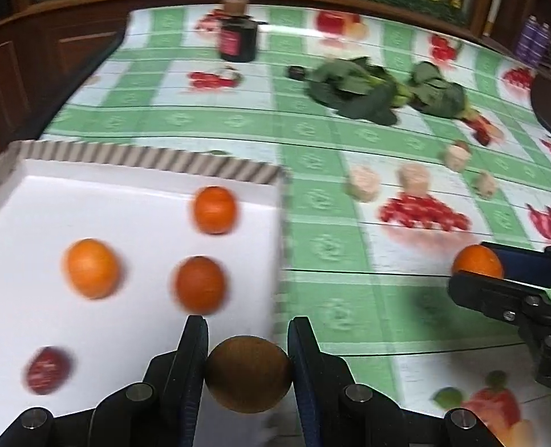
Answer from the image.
Quick check: how far is the brown fruit at (x=248, y=374) from the tray at (x=148, y=163)? No need to be exact.
19 cm
What's the camera's distance to the brown fruit at (x=248, y=374)? No need to be exact.
10 cm
is the spot at pixel (x=423, y=183) further away than 54 cm from cam
Reply YES or NO.
NO
At what distance from the camera does the tray at (x=148, y=163) appear? No need to be exact.
24 cm
